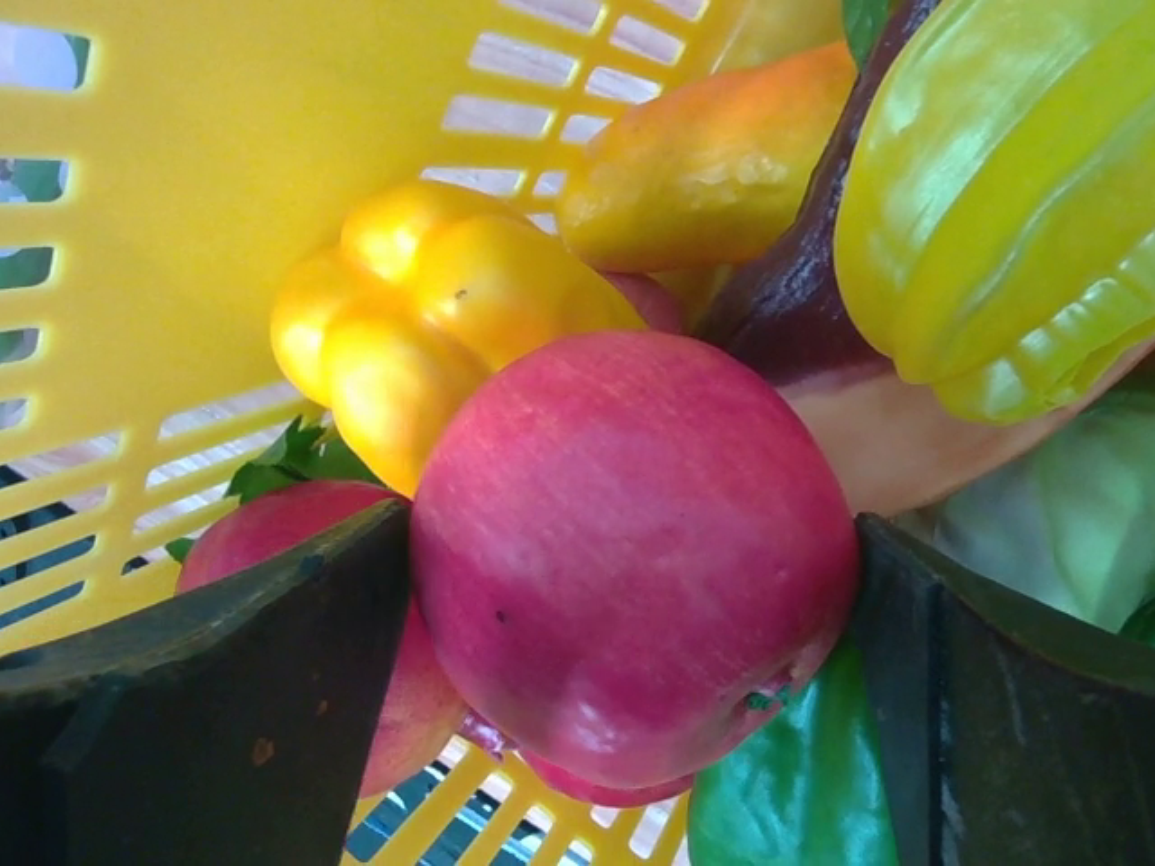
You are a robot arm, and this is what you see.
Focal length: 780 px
**Question:** Let's figure out how wide the red apple is. [millimetres]
**Answer:** A grasp on the red apple requires a jaw opening of about 70 millimetres.

**Question:** Which is the more faraway one, the yellow pepper near (423, 307) or the red apple?
**Answer:** Between the yellow pepper near (423, 307) and the red apple, the object deeper in the scene is the yellow pepper.

**Question:** Could you check which is nearer to the camera, the yellow basket or the pale green cabbage?
**Answer:** Of the yellow basket and the pale green cabbage, the shallower in depth is the yellow basket.

**Question:** which is nearer, the green pepper near (802, 776) or the yellow-green star fruit
**Answer:** The nearer to the camera, of the green pepper near (802, 776) and the yellow-green star fruit, is the yellow-green star fruit.

